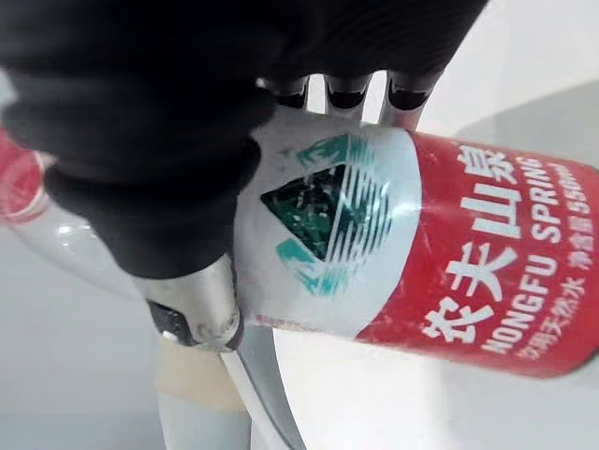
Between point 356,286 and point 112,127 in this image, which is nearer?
point 112,127

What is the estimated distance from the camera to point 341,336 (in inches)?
3.47

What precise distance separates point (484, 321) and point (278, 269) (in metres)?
0.06

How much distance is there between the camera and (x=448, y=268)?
7.4cm

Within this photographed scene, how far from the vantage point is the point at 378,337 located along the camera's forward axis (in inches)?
3.38

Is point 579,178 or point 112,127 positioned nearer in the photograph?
point 112,127

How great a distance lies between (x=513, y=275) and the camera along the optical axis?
74 millimetres

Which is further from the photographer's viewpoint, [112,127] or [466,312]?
[466,312]

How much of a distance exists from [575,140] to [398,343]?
99mm

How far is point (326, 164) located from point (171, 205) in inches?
1.75

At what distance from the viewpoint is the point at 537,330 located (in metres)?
0.08

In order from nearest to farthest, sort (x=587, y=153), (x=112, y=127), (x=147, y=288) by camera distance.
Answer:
(x=112, y=127) < (x=147, y=288) < (x=587, y=153)

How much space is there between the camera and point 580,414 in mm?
86

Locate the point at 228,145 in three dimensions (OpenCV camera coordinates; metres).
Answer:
(-0.011, -0.016, 0.051)

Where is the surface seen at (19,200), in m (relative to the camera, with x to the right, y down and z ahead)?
(-0.066, -0.009, 0.068)

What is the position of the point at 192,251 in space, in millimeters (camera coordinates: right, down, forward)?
(-20, 3, 58)

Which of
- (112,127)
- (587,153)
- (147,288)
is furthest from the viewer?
(587,153)

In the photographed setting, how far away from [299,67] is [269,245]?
42 millimetres

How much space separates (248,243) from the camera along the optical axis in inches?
3.04

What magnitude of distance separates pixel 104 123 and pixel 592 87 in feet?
0.48

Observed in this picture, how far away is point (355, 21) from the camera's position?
0.05 m

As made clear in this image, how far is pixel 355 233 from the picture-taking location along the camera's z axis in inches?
2.96

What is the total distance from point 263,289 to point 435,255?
47 mm
